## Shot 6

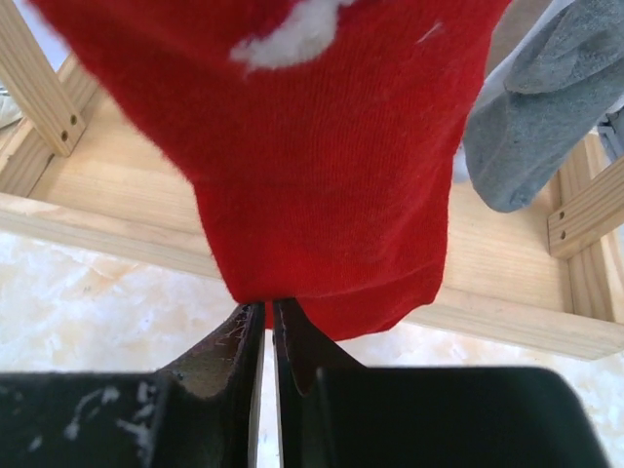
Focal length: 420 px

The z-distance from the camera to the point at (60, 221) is 347 millimetres.
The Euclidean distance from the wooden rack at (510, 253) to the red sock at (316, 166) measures 385 millimetres.
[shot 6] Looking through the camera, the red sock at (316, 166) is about 94 millimetres away.
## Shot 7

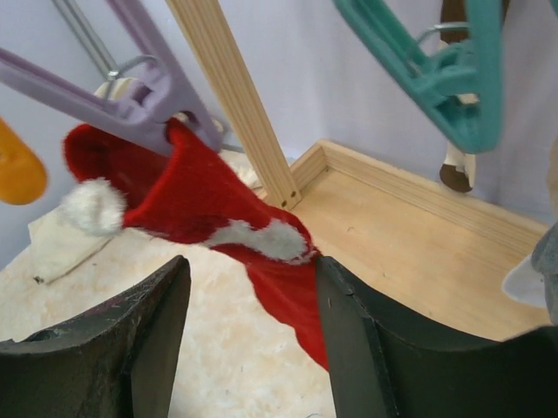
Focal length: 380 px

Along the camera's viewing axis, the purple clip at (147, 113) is 97 millimetres out.
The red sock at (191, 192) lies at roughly 107 millimetres from the camera.
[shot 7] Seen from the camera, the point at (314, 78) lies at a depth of 582 millimetres.
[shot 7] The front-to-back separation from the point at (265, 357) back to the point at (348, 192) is 136 millimetres.
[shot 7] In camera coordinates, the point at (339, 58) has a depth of 530 millimetres.
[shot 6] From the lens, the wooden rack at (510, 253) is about 426 millimetres away.
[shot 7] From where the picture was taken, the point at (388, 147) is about 593 millimetres away.
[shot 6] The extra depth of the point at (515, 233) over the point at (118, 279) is 60 millimetres.
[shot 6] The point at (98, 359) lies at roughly 342 millimetres from the camera.
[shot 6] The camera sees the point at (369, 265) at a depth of 135 millimetres.
